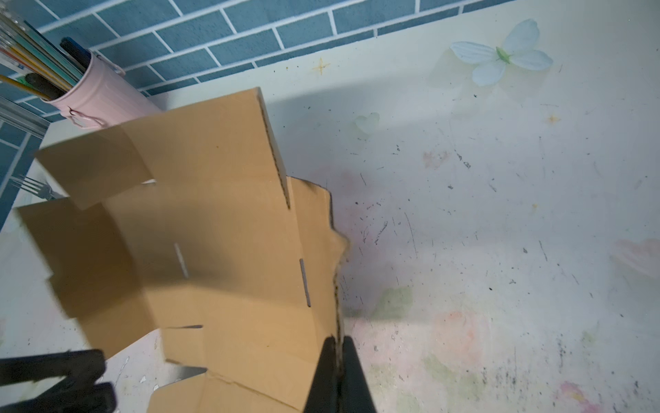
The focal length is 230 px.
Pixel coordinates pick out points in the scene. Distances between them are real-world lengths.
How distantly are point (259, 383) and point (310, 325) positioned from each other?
10.2 centimetres

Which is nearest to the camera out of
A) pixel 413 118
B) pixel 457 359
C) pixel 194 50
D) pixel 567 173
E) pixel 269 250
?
pixel 269 250

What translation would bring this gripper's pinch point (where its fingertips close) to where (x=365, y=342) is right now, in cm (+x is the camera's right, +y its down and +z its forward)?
(3.2, 7.0, 14.4)

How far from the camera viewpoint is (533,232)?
0.767ft

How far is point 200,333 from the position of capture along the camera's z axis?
255 millimetres

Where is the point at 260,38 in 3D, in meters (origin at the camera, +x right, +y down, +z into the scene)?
(-0.125, -0.274, 0.383)

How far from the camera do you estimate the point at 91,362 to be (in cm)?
11.7

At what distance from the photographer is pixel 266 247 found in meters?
0.184

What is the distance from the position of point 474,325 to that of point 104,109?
0.555m

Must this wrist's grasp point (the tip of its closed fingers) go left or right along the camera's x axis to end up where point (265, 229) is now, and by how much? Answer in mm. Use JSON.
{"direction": "left", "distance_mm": 53}

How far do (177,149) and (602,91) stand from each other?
0.439 meters

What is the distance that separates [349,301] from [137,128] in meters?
0.241

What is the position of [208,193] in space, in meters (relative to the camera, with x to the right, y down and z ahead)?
(-0.105, -0.017, 0.192)

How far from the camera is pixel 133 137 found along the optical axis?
191 millimetres

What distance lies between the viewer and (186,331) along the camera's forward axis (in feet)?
0.857

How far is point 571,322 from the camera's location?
0.205 m

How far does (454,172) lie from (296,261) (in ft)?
0.688

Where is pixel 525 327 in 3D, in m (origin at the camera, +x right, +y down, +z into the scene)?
(0.173, 0.095, 0.212)

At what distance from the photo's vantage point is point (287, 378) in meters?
0.210

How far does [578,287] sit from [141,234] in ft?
1.373

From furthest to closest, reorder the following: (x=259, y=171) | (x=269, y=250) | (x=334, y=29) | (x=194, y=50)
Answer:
(x=194, y=50) → (x=334, y=29) → (x=269, y=250) → (x=259, y=171)

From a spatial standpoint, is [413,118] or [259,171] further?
[413,118]

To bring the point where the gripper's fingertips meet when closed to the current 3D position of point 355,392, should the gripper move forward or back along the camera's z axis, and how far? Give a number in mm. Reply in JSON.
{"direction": "back", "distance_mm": 28}

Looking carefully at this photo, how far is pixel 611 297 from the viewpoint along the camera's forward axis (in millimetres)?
204

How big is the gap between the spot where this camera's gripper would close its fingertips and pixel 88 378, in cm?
12.4

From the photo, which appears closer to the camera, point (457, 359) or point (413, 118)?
point (457, 359)

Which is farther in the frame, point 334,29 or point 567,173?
point 334,29
